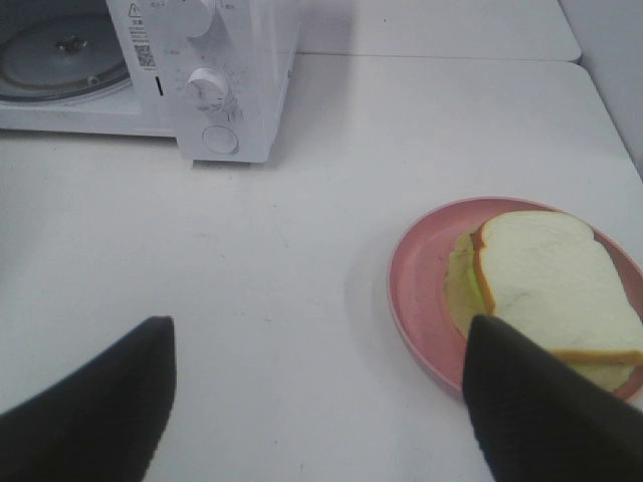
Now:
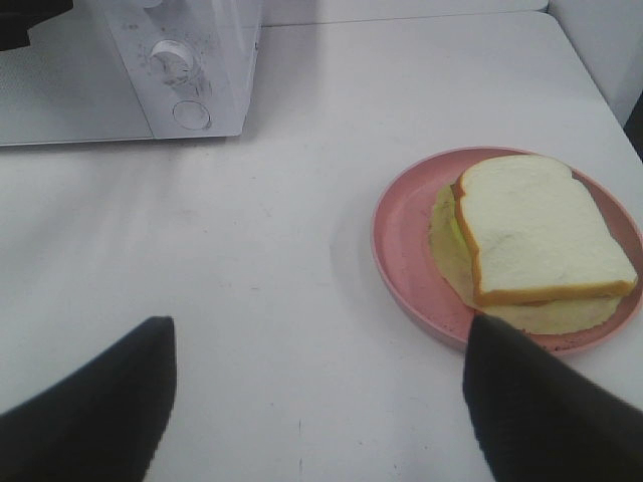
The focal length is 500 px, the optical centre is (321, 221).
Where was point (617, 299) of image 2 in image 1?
[630, 368]
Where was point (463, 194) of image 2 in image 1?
[483, 246]
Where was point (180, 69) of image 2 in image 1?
[215, 97]
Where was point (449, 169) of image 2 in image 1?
[469, 216]
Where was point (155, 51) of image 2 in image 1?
[192, 78]
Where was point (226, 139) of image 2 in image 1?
[251, 164]
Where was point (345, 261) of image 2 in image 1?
[358, 300]
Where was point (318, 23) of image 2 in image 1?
[351, 55]
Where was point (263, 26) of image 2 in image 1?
[297, 53]
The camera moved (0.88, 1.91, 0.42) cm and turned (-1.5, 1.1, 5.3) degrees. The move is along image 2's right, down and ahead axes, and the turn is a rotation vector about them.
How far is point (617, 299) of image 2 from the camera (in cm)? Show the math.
Same point in image 1: (630, 368)
Lens distortion: small
Corrected for the turn = (630, 368) rotated by (1.5, -1.1, -5.3) degrees = (626, 324)
Shift in y = 324 - 299 = 25 px
Pixels from centre = 324 - 221 = 103 px
Depth = (focal length · move down - pixels from centre · move ahead) / shift = (500 · 1.91 - 103 · 0.42) / 25 = (955 - 43.26) / 25 = 911.74 / 25 = 36.5 cm
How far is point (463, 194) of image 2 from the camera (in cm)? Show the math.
Same point in image 1: (483, 246)
Lens distortion: small
Corrected for the turn = (483, 246) rotated by (1.5, -1.1, -5.3) degrees = (473, 218)
Shift in y = 218 - 194 = 24 px
Pixels from centre = 218 - 221 = -3 px
Depth = (focal length · move down - pixels from centre · move ahead) / shift = (500 · 1.91 - (-3) · 0.42) / 24 = (955 - (-1.26)) / 24 = 956.26 / 24 = 39.8 cm
